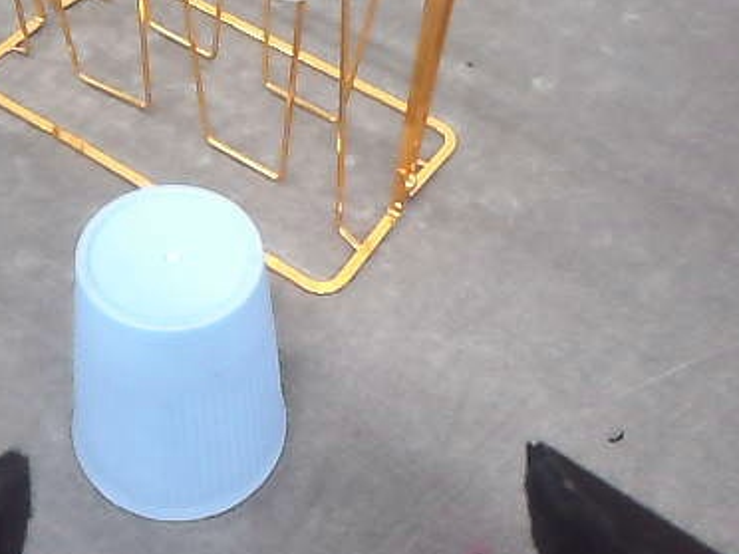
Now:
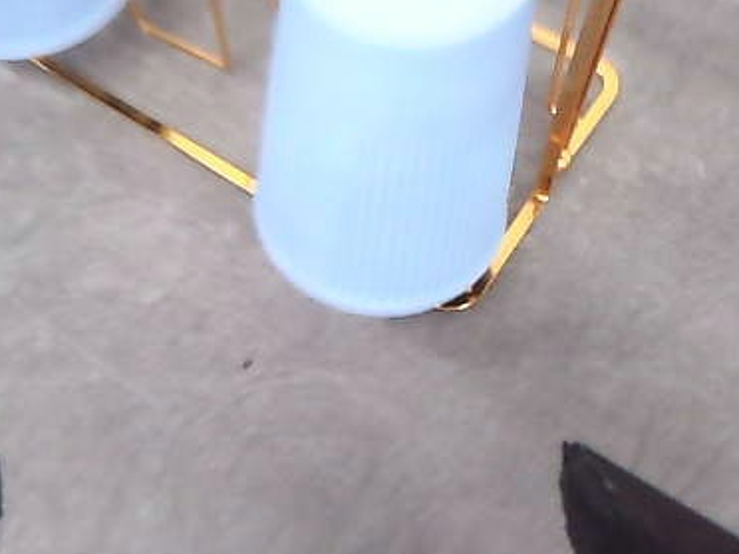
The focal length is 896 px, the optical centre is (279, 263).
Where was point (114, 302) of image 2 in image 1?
[41, 278]
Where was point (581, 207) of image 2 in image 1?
[425, 225]
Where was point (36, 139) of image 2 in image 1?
out of view
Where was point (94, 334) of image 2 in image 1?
[22, 301]
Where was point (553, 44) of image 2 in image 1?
[401, 106]
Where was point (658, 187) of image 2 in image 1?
[483, 214]
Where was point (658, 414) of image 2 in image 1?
[478, 373]
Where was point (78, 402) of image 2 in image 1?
[4, 352]
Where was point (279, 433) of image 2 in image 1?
hidden
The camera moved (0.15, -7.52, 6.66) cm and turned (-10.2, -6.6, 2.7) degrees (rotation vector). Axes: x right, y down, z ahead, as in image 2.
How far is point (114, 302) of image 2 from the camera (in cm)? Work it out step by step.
Match in image 1: (41, 278)
Lens distortion: small
Corrected for the turn = (41, 278) rotated by (10.2, 6.6, -2.7) degrees = (144, 127)
Shift in y = 127 - 302 = -175 px
Pixels from centre = 127 - 263 = -136 px
Depth = (focal length * move down - pixels from centre * move ahead) / shift = (896 * (-7.52) - (-136) * 6.66) / (-175) = (-6737.92 - (-905.76)) / (-175) = -5832.16 / (-175) = 33.3 cm
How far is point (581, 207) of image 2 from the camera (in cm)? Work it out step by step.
Match in image 1: (425, 225)
Lens distortion: small
Corrected for the turn = (425, 225) rotated by (10.2, 6.6, -2.7) degrees = (533, 49)
Shift in y = 49 - 207 = -158 px
Pixels from centre = 49 - 263 = -214 px
Depth = (focal length * move down - pixels from centre * move ahead) / shift = (896 * (-7.52) - (-214) * 6.66) / (-158) = (-6737.92 - (-1425.24)) / (-158) = -5312.68 / (-158) = 33.6 cm
